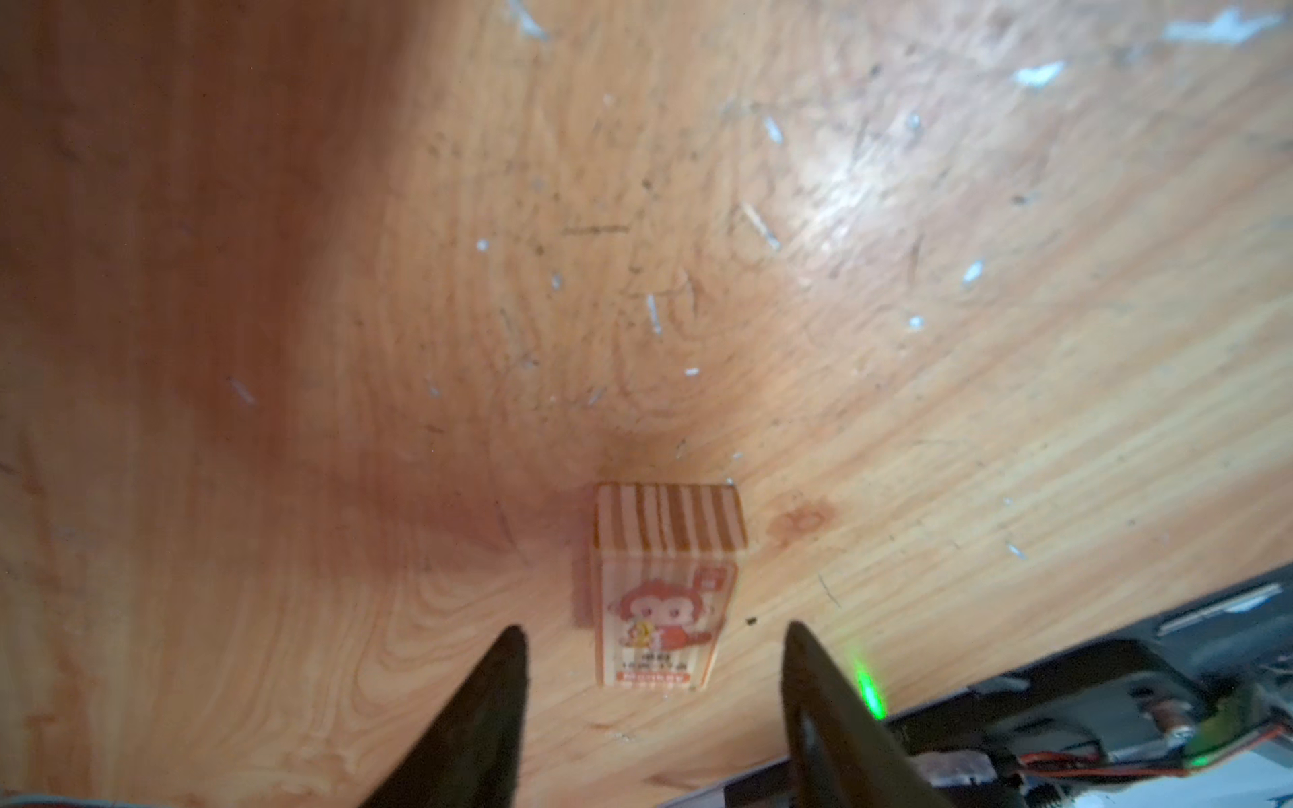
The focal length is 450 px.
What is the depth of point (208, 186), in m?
0.057
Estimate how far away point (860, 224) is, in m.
0.061
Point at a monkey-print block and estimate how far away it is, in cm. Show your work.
Location: (671, 545)
Edge pixels: (592, 585), (733, 588)
Size in pixels = sqrt((733 - 592)^2 + (588 - 585)^2) = 141 px
True size: about 2.7 cm
Depth = focal length * true size / size in pixels = 450 * 2.7 / 141 = 8.6 cm
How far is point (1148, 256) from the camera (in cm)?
6.5
